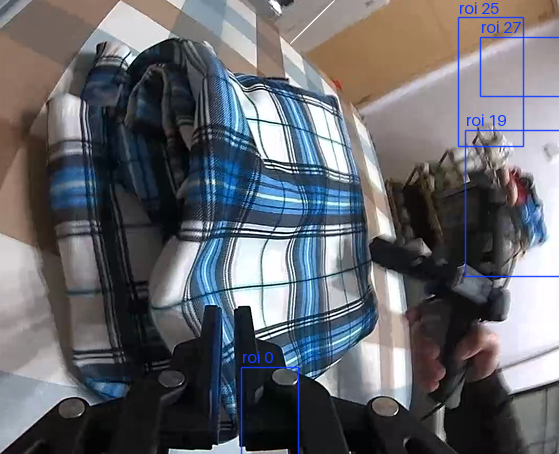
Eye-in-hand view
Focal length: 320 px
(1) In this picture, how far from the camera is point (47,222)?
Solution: 14 centimetres
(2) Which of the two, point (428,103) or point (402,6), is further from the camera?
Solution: point (428,103)
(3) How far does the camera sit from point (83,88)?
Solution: 17 centimetres
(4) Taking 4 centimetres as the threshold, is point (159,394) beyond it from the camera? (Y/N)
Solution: Y
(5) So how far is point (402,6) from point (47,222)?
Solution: 217 centimetres
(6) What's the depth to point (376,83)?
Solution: 212 centimetres
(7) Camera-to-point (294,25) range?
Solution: 127 centimetres
